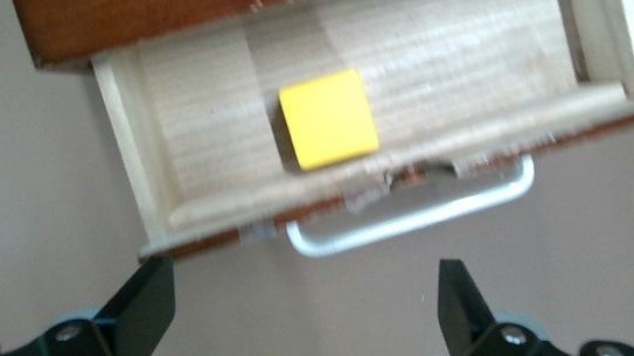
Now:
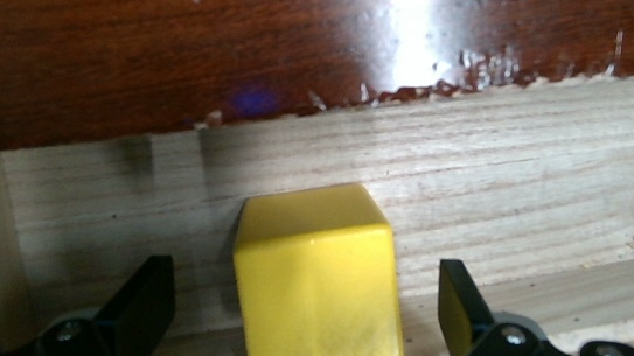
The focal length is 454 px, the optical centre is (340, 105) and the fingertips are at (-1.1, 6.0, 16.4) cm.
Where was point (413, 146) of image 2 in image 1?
[377, 45]
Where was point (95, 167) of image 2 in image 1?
[197, 83]
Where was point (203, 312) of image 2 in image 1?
[269, 161]
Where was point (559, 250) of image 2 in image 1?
[484, 98]
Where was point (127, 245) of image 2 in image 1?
[222, 126]
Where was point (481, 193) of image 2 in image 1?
[425, 69]
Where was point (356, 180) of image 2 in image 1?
[346, 68]
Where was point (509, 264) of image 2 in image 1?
[452, 112]
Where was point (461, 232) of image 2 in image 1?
[417, 94]
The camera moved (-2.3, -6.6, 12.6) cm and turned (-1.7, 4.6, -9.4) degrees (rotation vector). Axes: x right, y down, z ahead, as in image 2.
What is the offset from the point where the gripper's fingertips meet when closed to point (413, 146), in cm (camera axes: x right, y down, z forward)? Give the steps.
Same point in image 1: (377, 45)
Lens distortion: small
Without the rotation = (377, 45) rotated by (1.7, -4.6, 9.4) degrees = (351, 35)
Disparity in y = 35 - 146 = -111 px
Pixels from centre = 35 - 105 = -70 px
Depth = (focal length * move down - pixels from centre * move ahead) / disparity = (454 * (-6.6) - (-70) * 12.6) / (-111) = (-2996.4 - (-882)) / (-111) = -2114.4 / (-111) = 19.0 cm
Right of the camera = (x - centre x) * depth / focal length = (413 - 340) * 19.0 / 454 = 3.1 cm
Down from the camera = (y - centre y) * depth / focal length = (146 - 105) * 19.0 / 454 = 1.7 cm
Offset = (right, down, depth) - fingertips = (3.1, 1.7, 19.0) - (-1.1, 6.0, 16.4) = (4.2, -4.3, 2.6) cm
Between the fingers? no
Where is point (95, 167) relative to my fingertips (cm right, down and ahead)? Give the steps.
Same point in image 1: (197, 83)
Lens distortion: small
Without the rotation = (197, 83) rotated by (1.7, -4.6, 9.4) degrees = (162, 42)
Disparity in y = 42 - 167 = -125 px
Pixels from centre = 42 - 105 = -63 px
Depth = (focal length * move down - pixels from centre * move ahead) / disparity = (454 * (-6.6) - (-63) * 12.6) / (-125) = (-2996.4 - (-793.8)) / (-125) = -2202.6 / (-125) = 17.6 cm
Right of the camera = (x - centre x) * depth / focal length = (95 - 340) * 17.6 / 454 = -9.5 cm
Down from the camera = (y - centre y) * depth / focal length = (167 - 105) * 17.6 / 454 = 2.4 cm
Offset = (right, down, depth) - fingertips = (-9.5, 2.4, 17.6) - (-1.1, 6.0, 16.4) = (-8.4, -3.6, 1.2) cm
Between the fingers? no
